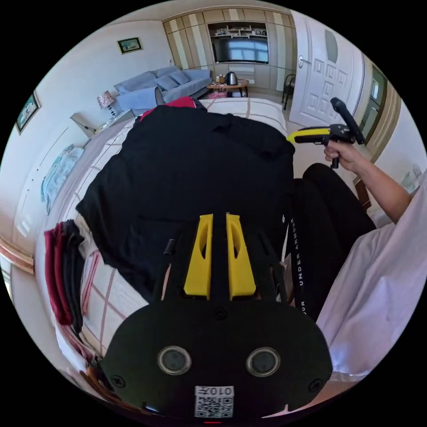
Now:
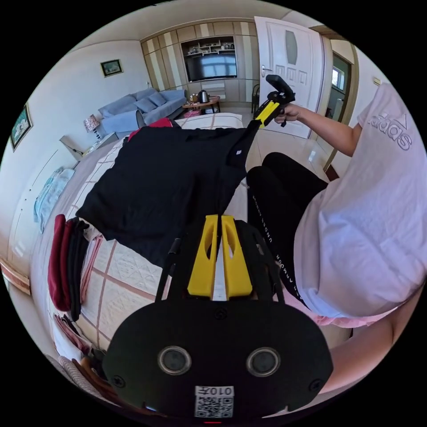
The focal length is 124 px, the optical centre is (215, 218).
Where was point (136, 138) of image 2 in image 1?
[150, 119]
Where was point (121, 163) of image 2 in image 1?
[129, 148]
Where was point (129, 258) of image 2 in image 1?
[132, 294]
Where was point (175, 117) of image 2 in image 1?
[199, 96]
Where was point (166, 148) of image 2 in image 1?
[186, 136]
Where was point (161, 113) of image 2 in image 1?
[183, 91]
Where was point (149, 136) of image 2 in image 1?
[166, 117]
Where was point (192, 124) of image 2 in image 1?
[222, 108]
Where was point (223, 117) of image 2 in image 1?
[260, 104]
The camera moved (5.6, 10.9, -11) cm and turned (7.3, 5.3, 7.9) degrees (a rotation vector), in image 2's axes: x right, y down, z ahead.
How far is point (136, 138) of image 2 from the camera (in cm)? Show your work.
In image 1: (150, 119)
Lens distortion: too large to triangulate
Estimated depth: about 59.6 cm
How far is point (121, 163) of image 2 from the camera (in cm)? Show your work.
In image 1: (129, 148)
Lens distortion: too large to triangulate
Estimated depth: about 54.3 cm
